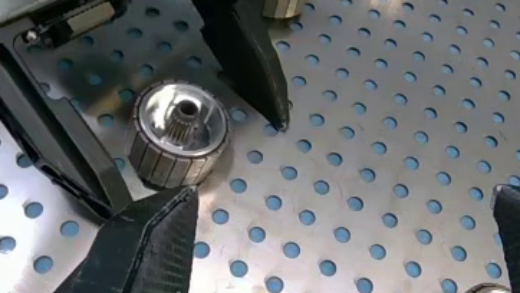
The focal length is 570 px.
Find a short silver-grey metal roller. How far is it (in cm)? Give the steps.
Pixel: (181, 127)
Edges: (134, 134), (229, 134)
Apparent span = 229 - 134 = 95 px
Real span ≈ 3.4 cm
Depth = focal length * real span / apparent span = 570 * 3.4 / 95 = 20.4 cm
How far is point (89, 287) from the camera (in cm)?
7.0
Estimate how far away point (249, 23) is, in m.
0.217
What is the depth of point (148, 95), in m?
0.208
